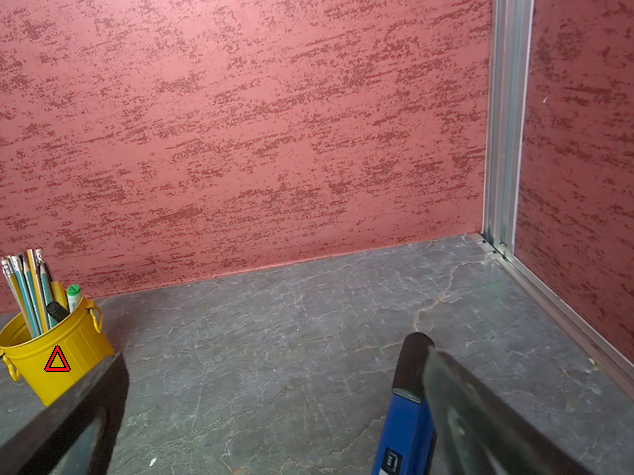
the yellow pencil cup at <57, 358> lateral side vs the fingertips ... Left
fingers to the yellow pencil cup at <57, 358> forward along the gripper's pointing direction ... 18 cm
